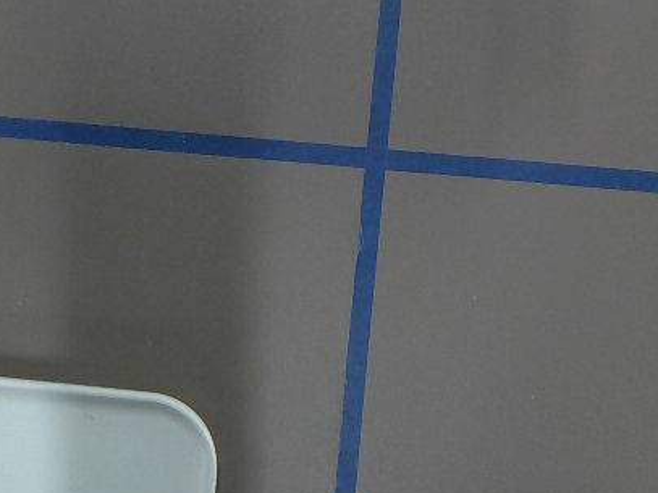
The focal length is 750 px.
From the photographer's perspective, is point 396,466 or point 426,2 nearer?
point 426,2

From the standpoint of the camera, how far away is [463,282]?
14.21 inches

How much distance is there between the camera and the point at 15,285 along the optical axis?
362mm

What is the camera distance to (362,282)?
1.186 feet

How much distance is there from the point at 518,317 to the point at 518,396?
3.9 cm

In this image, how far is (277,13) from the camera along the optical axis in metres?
0.349

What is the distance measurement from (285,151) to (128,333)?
0.117m

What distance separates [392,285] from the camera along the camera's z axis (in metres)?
0.361

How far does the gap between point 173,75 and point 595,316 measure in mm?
233

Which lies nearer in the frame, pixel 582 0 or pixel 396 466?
pixel 582 0

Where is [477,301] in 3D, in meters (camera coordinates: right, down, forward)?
(0.072, 0.026, 0.362)

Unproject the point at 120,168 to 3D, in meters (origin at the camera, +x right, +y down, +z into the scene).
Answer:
(-0.100, -0.037, 0.357)

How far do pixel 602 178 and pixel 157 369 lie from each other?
0.233 metres

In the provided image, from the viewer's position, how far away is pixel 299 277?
0.361m

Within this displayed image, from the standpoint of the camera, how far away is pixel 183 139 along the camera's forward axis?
1.163ft

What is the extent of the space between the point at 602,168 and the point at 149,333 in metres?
0.232

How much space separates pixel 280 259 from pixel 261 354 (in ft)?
0.155

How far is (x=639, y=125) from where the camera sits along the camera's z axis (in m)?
0.353

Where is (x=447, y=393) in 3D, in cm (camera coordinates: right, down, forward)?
(5.7, 7.1, 36.6)

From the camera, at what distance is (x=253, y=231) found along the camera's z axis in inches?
14.14
